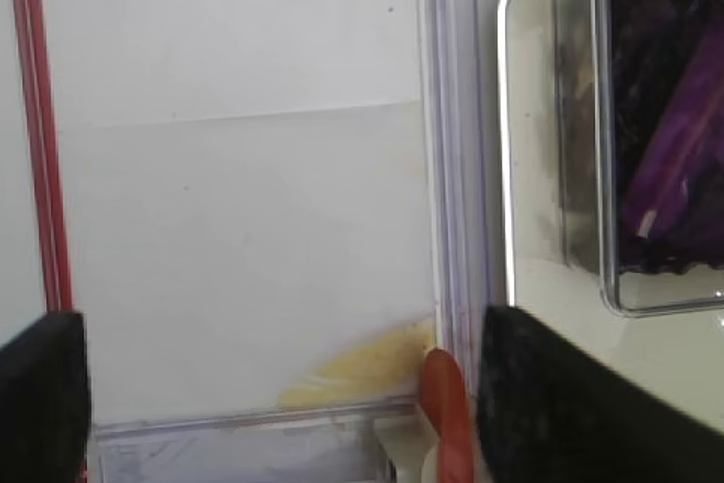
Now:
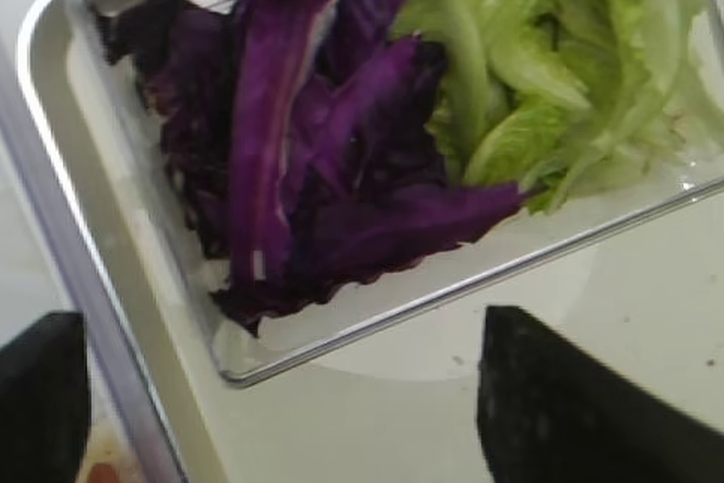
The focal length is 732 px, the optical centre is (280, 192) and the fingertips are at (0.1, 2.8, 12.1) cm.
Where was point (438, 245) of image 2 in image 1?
out of view
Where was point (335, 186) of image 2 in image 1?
out of view
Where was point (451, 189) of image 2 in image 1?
out of view
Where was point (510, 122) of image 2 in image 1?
out of view
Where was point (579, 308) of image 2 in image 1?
out of view
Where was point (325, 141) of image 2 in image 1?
out of view
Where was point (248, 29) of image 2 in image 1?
[705, 25]
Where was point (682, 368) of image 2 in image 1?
out of view
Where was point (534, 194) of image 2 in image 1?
out of view
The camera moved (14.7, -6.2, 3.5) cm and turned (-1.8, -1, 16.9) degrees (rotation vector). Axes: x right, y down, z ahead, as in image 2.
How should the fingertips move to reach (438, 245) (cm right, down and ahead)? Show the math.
In image 1: out of view, so can't triangulate
Depth by eye ≈ 25.1 cm
Right of the camera = (x - centre x) · depth / focal length = (438 - 280) · 25.1 / 732 = 5.4 cm
Down from the camera = (y - centre y) · depth / focal length = (245 - 192) · 25.1 / 732 = 1.8 cm
From the fingertips = (right, down, depth) - fingertips = (5.4, 1.8, 25.1) - (0.1, 2.8, 12.1) = (5.3, -1.0, 13.0) cm
Between the fingers? no
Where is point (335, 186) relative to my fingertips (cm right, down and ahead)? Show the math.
In image 1: out of view, so can't triangulate
Depth by eye ≈ 24.1 cm
Right of the camera = (x - centre x) · depth / focal length = (335 - 280) · 24.1 / 732 = 1.8 cm
Down from the camera = (y - centre y) · depth / focal length = (186 - 192) · 24.1 / 732 = -0.2 cm
From the fingertips = (right, down, depth) - fingertips = (1.8, -0.2, 24.1) - (0.1, 2.8, 12.1) = (1.7, -3.0, 12.0) cm
Between the fingers? no
